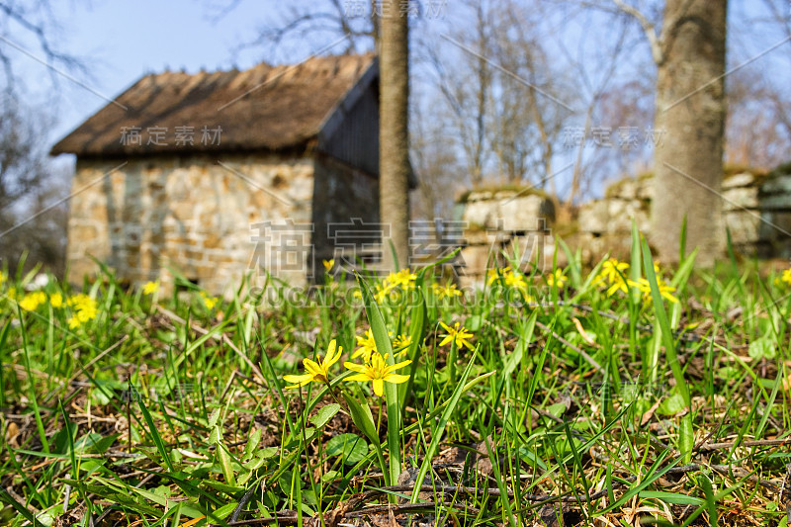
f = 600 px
1. Please give distance of the green leaf at 389,388 from the yellow flower at 378,373. Measure in millimetres. Tell me briefly.
Somewhere around 19 millimetres.
2. Estimate how far from the lens the yellow flower at 378,373 is. Measure in millimetres. Tell me briefly.
250 millimetres, roughly.
3. how long is the yellow flower at 378,373 actually, not in the image
Measure in millimetres. Tell me briefly.
Probably 28 millimetres.
4. What depth does the camera see the green leaf at 389,388 at, in millimetres? Tell me briefly.
266 millimetres from the camera.
